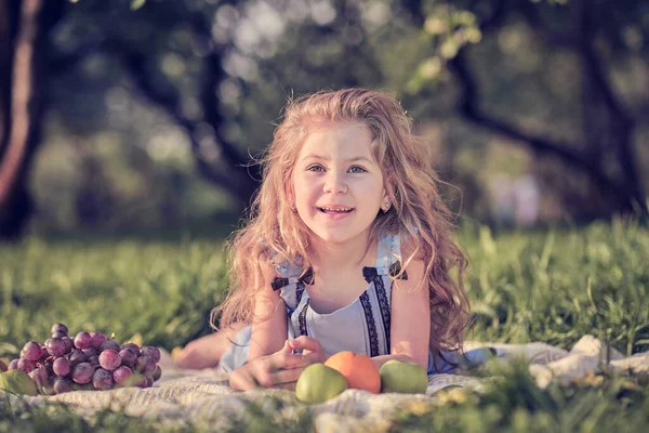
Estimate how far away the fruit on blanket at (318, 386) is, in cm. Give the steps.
Endpoints: (295, 384), (347, 384)
Real size ≈ 16.0 cm
Size in the image = 347 − 295 = 52 px
Focal length ≈ 750 px
Distance = focal length × real size / size in the image = 750 × 16.0 / 52 = 230.8 cm
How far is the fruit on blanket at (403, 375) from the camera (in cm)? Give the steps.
Endpoints: (380, 376), (428, 376)
Real size ≈ 15.9 cm
Size in the image = 428 − 380 = 48 px
Distance = focal length × real size / size in the image = 750 × 15.9 / 48 = 248.4 cm
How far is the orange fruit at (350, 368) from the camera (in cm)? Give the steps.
Endpoints: (338, 352), (379, 392)
Real size ≈ 18.7 cm
Size in the image = √((379 − 338)² + (392 − 352)²) = 57 px
Distance = focal length × real size / size in the image = 750 × 18.7 / 57 = 246.1 cm
